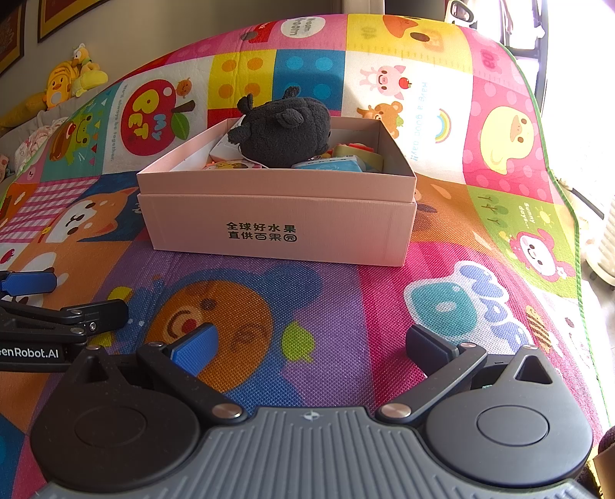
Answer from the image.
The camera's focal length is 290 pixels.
(1) Report the depth value at the spot at [212, 278]. Tell me briefly.
Solution: That's 7.5 in.
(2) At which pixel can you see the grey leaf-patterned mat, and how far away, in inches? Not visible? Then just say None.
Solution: None
(3) Where in the image do you see a bright cartoon play mat, and how far from the camera (in inches)? Not visible? Then just say None.
Solution: [384, 307], 6.7 in
(4) How far off is the spot at [271, 259] from whoever took this picture? Tell me briefly.
Solution: The spot at [271, 259] sits about 8.1 in away.
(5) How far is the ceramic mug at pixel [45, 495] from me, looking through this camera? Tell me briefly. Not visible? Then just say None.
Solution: None
